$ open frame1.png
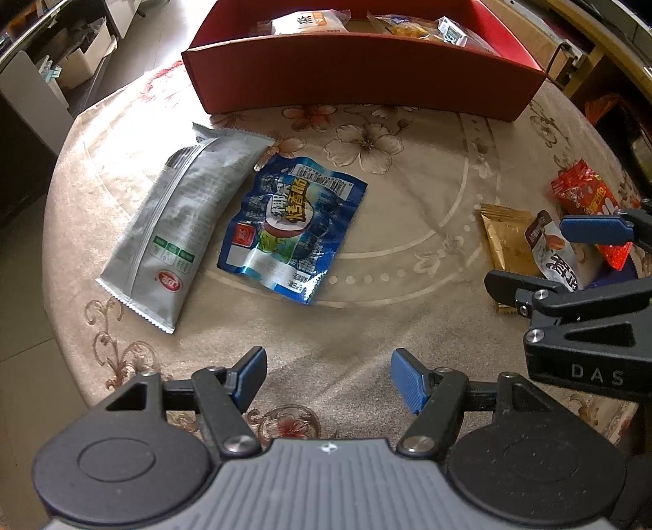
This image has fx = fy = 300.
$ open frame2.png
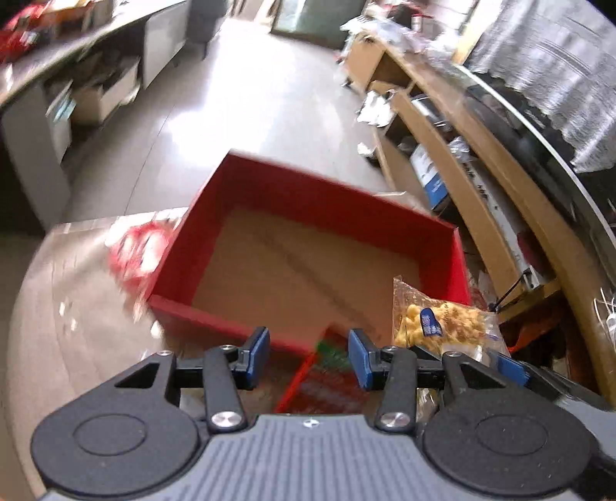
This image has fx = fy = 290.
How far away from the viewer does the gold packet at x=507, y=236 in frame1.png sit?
The camera is 18.2cm from the gold packet at x=507, y=236 in frame1.png.
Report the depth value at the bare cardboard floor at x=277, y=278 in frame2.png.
It's about 29.0cm away.
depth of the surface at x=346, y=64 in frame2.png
Its depth is about 129.0cm.
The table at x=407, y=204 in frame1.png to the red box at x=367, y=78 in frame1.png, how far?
It comes to 10.4cm.
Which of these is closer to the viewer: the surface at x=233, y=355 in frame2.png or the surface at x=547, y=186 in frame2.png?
The surface at x=233, y=355 in frame2.png sits closer.
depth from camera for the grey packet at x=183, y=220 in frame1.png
Its depth is about 16.7cm.
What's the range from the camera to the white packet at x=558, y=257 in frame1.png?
Around 17.4cm.
